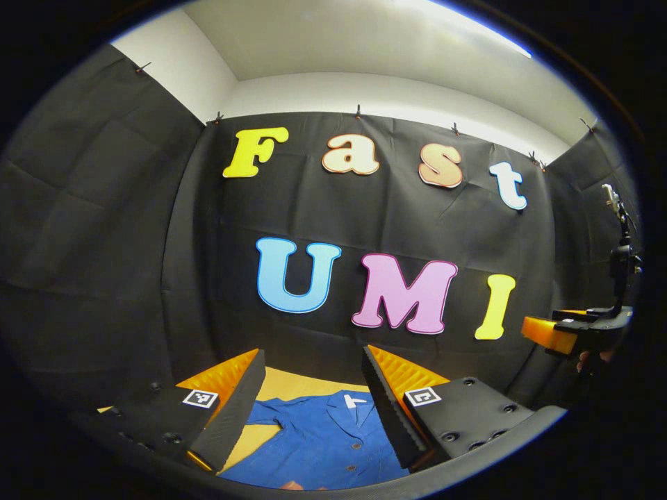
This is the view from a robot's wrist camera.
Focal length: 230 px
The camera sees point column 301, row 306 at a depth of 82.2 centimeters.
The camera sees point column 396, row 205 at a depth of 80.4 centimeters.
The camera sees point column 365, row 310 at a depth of 78.7 centimeters.
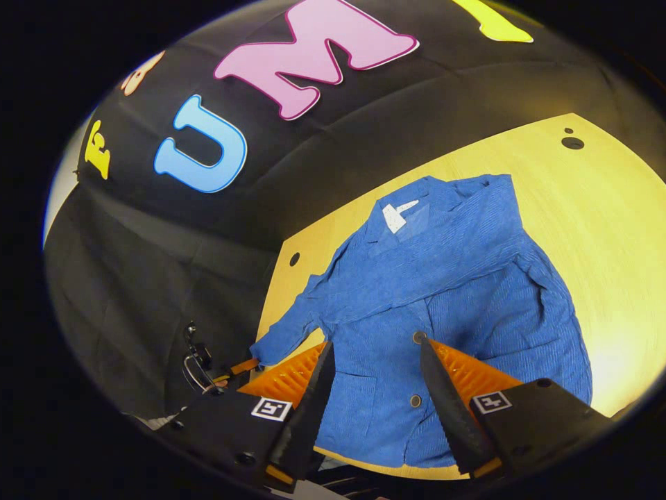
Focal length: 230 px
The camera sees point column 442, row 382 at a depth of 8.1 centimeters.
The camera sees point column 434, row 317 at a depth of 29.0 centimeters.
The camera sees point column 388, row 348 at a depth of 31.8 centimeters.
